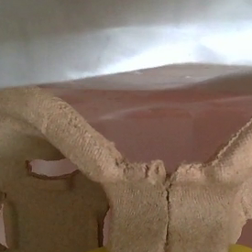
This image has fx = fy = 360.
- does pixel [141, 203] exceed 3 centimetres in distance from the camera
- Yes
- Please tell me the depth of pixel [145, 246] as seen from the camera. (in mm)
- 70 millimetres
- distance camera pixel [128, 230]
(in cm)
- 7.2 centimetres
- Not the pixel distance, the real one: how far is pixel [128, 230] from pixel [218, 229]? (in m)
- 0.018 metres
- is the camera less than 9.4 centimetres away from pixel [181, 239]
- Yes
